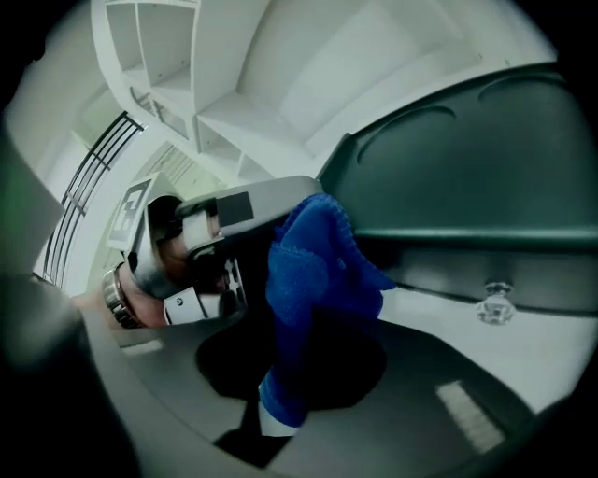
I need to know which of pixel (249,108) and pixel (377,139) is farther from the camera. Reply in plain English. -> Pixel (249,108) is more distant.
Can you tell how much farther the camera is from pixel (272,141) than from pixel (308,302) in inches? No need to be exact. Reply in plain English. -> My estimate is 17 in.
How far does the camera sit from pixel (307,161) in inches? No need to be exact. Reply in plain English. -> The camera is 24 in from pixel (307,161).
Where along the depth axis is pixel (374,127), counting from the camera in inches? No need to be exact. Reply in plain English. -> Looks like 4 in.
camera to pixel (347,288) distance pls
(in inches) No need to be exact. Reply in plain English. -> Depth: 4 in.
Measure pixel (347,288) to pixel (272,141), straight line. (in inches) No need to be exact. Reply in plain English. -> ~24 in
